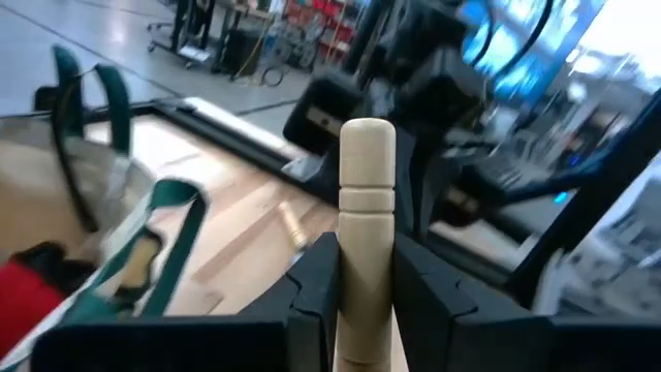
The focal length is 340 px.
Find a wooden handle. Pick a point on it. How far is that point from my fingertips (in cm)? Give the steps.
Where the fingertips would meet: at (364, 247), depth ≈ 11.0 cm
Wooden handle: at (366, 227), depth ≈ 9.6 cm
Forward = object depth - fingertip depth = 9.6 - 11.0 = -1.4 cm
Right of the fingertips ≈ -0.1 cm
Down from the fingertips ≈ -0.8 cm
Total distance = √(forward² + right² + down²) = √((-1.4)² + (-0.1)² + (-0.8)²) = 1.6 cm
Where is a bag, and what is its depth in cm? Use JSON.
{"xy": [81, 196], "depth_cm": 23.8}
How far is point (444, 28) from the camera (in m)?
0.278
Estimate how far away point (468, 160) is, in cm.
27.8
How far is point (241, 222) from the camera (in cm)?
45.0
